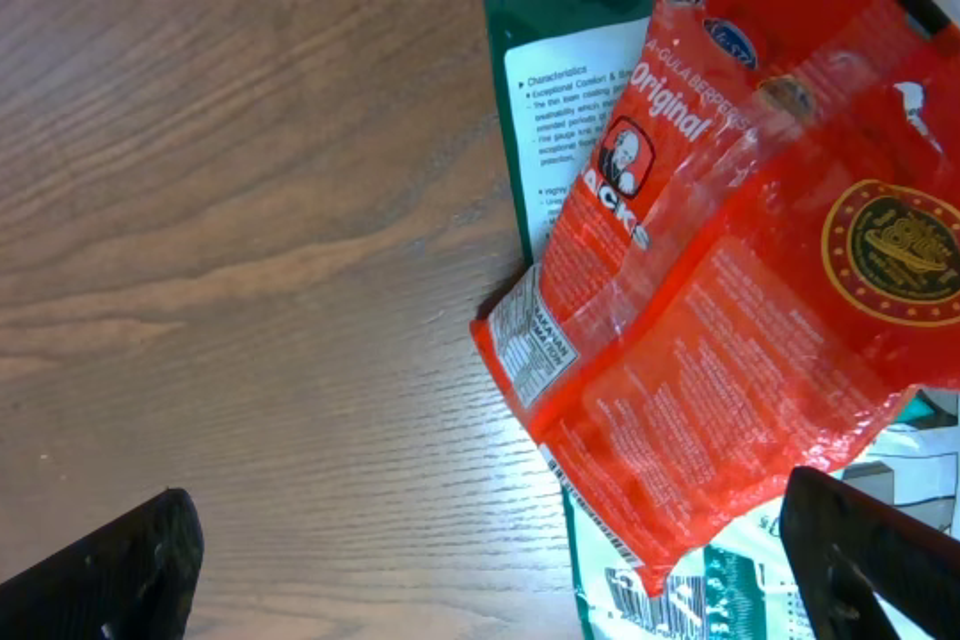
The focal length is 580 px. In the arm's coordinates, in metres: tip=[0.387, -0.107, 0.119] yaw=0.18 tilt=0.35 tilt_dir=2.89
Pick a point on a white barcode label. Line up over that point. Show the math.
White barcode label: at (536, 349)
Where the gripper would land: (557, 375)
Gap right in the image: about -0.007 m
Gap up in the image: about 0.004 m
Image right, in the arm's axes = (cos(yaw), sin(yaw)) = (cos(0.18), sin(0.18)) = (0.984, 0.179)
Image up, in the arm's axes = (-sin(yaw), cos(yaw)) = (-0.179, 0.984)
Move = gap right * image right + gap up * image up = -0.007 * (0.984, 0.179) + 0.004 * (-0.179, 0.984) = (-0.008, 0.003) m
New position = tip + move = (0.387, -0.107) + (-0.008, 0.003) = (0.379, -0.104) m
Length of the move = sqrt((-0.008)^2 + 0.003^2) = 0.009 m
Lined up already (within 0.02 m)? 0.009 < 0.02, so yes
